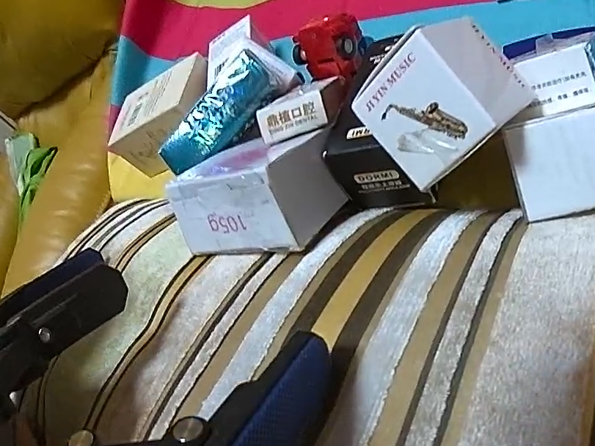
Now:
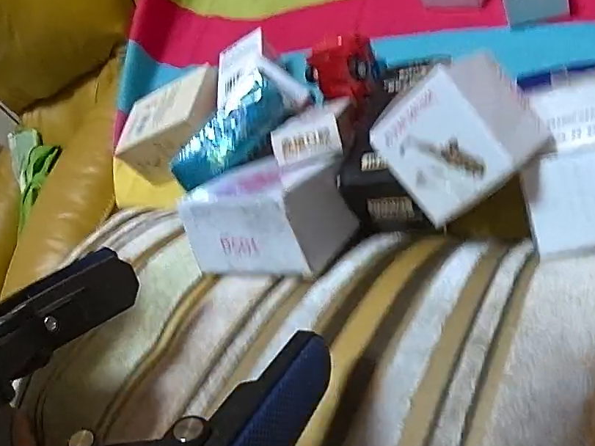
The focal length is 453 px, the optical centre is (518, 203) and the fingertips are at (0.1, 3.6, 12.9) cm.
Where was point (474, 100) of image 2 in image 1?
[454, 62]
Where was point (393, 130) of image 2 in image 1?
[375, 96]
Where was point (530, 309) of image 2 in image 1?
[517, 274]
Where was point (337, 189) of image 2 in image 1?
[322, 161]
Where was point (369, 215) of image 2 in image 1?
[356, 187]
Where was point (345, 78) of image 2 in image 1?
[332, 56]
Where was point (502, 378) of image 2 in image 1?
[488, 344]
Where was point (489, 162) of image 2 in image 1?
[471, 122]
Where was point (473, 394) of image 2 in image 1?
[458, 361]
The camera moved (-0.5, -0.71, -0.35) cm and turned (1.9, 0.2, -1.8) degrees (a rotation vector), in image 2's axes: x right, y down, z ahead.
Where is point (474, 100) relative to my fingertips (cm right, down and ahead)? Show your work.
Same point in image 1: (454, 62)
Lens distortion: too large to triangulate
Depth ≈ 13.6 cm
Right of the camera = (x - centre x) · depth / focal length = (474 - 518) · 13.6 / 453 = -1.3 cm
Down from the camera = (y - centre y) · depth / focal length = (100 - 203) · 13.6 / 453 = -3.1 cm
From the fingertips = (right, down, depth) - fingertips = (-1.3, -3.1, 13.6) - (0.1, 3.6, 12.9) = (-1.4, -6.7, 0.7) cm
Between the fingers? no
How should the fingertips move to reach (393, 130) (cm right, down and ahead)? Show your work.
Same point in image 1: (375, 96)
Lens distortion: too large to triangulate
Depth ≈ 14.6 cm
Right of the camera ≈ -4.2 cm
Down from the camera ≈ -2.5 cm
From the fingertips = (right, down, depth) - fingertips = (-4.2, -2.5, 14.6) - (0.1, 3.6, 12.9) = (-4.3, -6.1, 1.7) cm
Between the fingers? no
